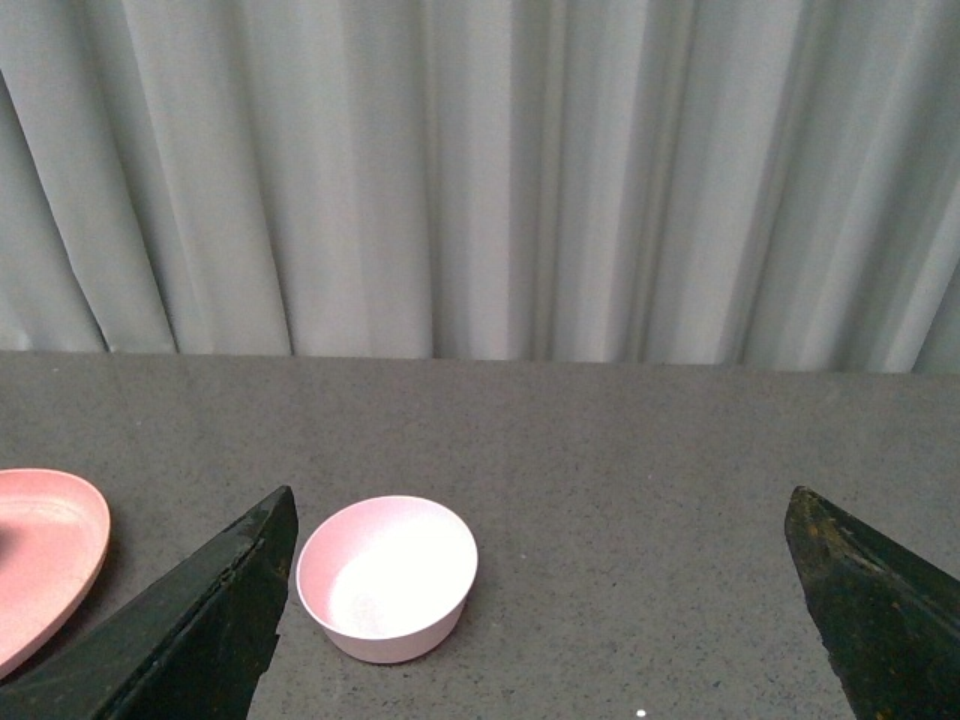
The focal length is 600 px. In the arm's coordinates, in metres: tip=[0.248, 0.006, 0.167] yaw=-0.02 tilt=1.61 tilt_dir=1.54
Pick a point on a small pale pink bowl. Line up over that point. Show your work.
Small pale pink bowl: at (387, 569)
Going straight down, the gripper lands: below the picture
Error right in the picture ≈ -0.084 m
Error up in the picture ≈ 0.251 m
Picture right, in the arm's axes = (cos(yaw), sin(yaw)) = (cos(-0.02), sin(-0.02)) = (1.000, -0.020)
Picture up, in the arm's axes = (-sin(yaw), cos(yaw)) = (0.020, 1.000)
Move = error right × picture right + error up × picture up = -0.084 × (1.000, -0.020) + 0.251 × (0.020, 1.000) = (-0.079, 0.253) m
Target = tip + move = (0.248, 0.006) + (-0.079, 0.253) = (0.169, 0.259) m
Length of the move = √((-0.079)² + 0.253²) = 0.265 m
Lined up to begin with (within 0.02 m)? 0.265 ≥ 0.02, so no
